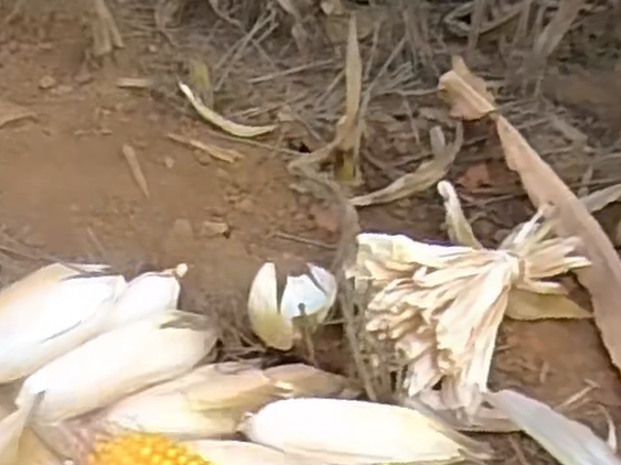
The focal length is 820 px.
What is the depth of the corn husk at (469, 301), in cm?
93.7
